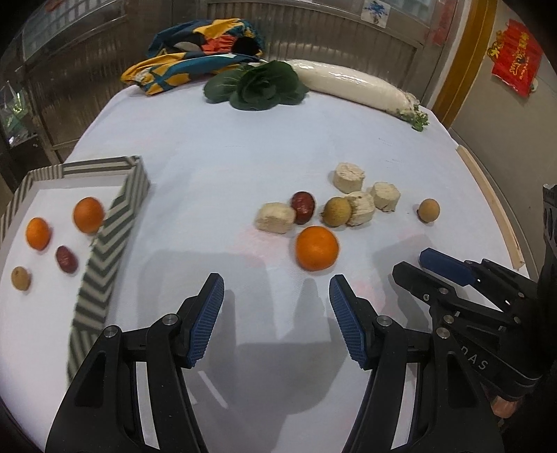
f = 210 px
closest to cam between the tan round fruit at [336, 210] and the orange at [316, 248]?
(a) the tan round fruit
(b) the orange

(b) the orange

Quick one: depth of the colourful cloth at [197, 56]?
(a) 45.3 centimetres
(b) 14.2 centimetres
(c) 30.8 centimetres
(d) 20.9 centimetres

(c) 30.8 centimetres

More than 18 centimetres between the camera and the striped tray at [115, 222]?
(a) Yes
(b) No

(b) No

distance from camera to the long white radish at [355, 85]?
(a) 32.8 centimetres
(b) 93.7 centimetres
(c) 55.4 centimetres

(a) 32.8 centimetres

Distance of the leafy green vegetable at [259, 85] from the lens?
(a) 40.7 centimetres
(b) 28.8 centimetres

(b) 28.8 centimetres

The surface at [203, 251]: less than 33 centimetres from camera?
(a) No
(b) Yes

(b) Yes

